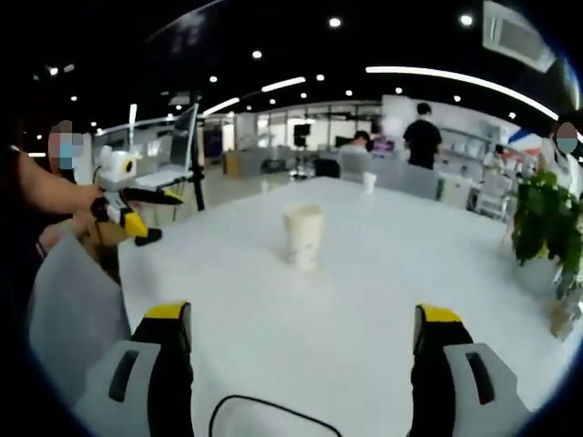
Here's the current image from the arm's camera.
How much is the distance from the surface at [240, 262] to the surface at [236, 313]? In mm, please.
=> 140 millimeters
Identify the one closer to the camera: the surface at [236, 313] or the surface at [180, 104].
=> The surface at [236, 313] is closer to the camera.
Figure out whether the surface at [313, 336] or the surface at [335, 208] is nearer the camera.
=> The surface at [313, 336] is nearer the lens.
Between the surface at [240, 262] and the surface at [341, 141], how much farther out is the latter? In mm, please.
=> 4762 millimeters farther.
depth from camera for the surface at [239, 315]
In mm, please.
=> Estimated at 256 millimeters.
